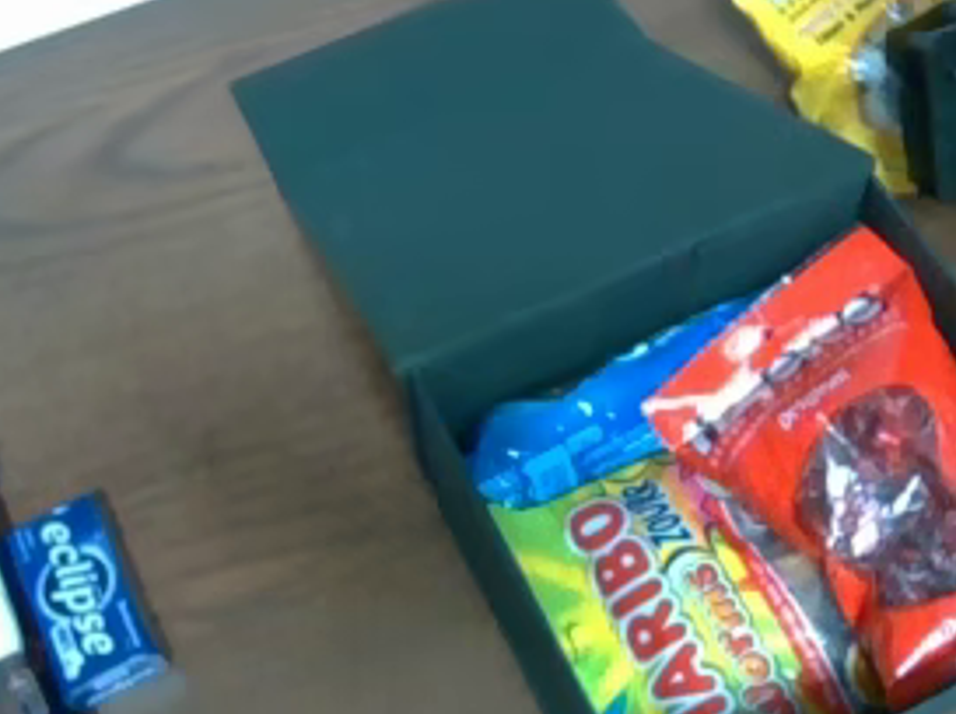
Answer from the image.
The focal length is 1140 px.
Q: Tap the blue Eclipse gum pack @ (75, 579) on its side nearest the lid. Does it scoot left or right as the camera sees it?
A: left
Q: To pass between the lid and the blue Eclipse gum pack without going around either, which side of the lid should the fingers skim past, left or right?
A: left
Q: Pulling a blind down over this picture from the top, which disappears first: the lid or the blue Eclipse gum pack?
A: the lid
